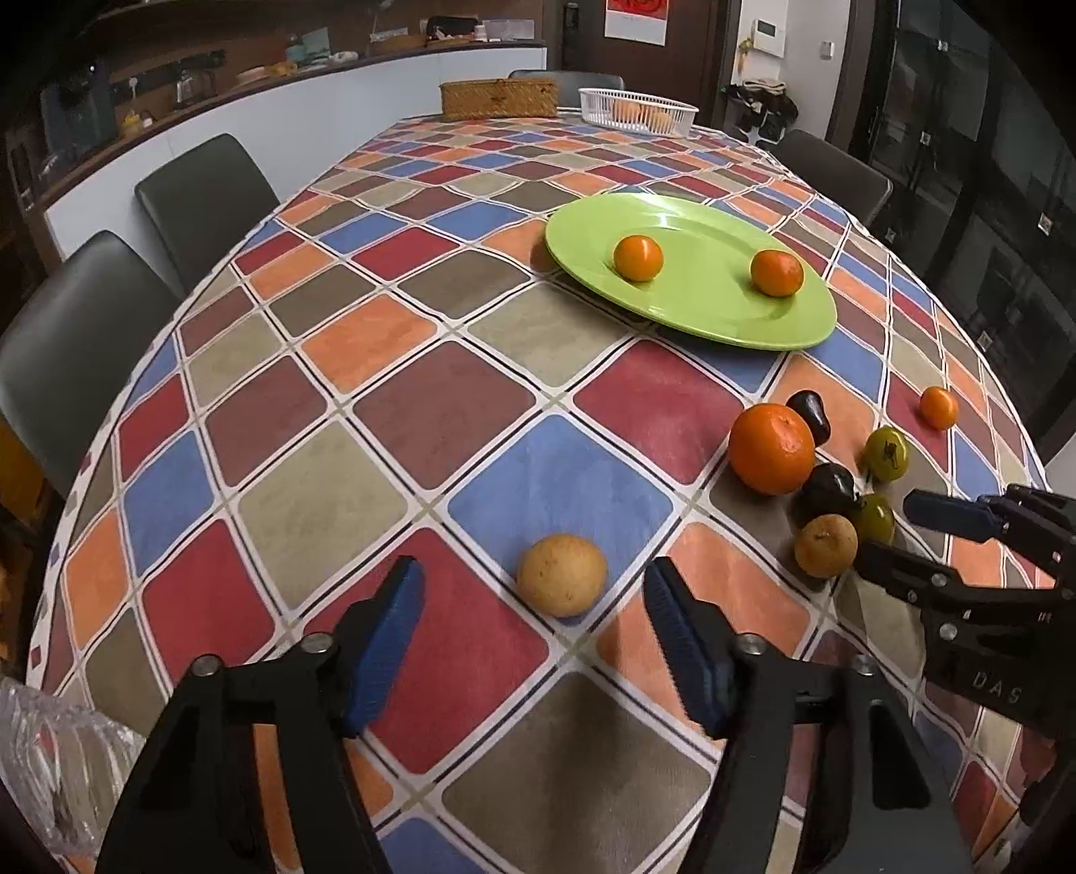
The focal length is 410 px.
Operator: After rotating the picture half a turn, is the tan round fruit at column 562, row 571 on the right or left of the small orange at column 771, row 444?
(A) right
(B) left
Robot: (A)
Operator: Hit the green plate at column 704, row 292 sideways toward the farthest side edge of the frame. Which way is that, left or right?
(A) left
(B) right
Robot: (A)
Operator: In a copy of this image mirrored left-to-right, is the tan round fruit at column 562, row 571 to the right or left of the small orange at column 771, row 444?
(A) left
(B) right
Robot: (B)
